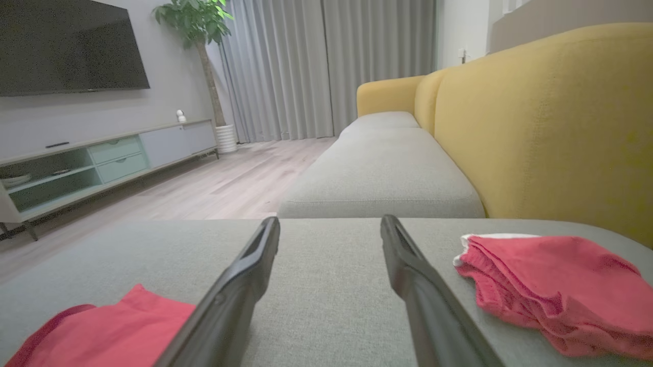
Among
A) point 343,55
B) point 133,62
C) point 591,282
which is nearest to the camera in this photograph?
point 591,282

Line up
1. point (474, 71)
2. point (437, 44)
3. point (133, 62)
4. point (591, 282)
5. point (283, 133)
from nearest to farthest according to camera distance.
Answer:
point (591, 282) → point (474, 71) → point (133, 62) → point (437, 44) → point (283, 133)

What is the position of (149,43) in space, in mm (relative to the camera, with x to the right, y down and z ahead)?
(-1895, -1712, 2602)

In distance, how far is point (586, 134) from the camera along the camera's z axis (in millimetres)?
432

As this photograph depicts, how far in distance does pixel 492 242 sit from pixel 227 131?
3.685 m

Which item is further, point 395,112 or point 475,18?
point 395,112

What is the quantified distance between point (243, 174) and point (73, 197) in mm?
1238

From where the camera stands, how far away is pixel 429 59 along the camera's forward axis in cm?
328.9

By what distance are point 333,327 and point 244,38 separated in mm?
4419

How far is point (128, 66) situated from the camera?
7.614 ft

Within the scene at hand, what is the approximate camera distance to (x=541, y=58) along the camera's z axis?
46.1cm

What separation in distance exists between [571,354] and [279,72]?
422.9cm

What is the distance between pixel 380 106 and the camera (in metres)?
2.794

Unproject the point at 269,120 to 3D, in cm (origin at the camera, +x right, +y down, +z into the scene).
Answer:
(-92.9, -135.7, 410.1)

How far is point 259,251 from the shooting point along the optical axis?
0.088 meters

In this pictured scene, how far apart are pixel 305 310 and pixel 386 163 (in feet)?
2.141

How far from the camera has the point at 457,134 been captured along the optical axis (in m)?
0.957

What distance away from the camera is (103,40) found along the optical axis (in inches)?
82.13

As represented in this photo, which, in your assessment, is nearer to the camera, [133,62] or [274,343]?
[274,343]

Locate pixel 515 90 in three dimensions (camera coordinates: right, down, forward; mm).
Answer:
(402, -241, 521)

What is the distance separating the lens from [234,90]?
13.131 ft

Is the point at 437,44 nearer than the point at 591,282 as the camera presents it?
No

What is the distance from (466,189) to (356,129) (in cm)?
132.0
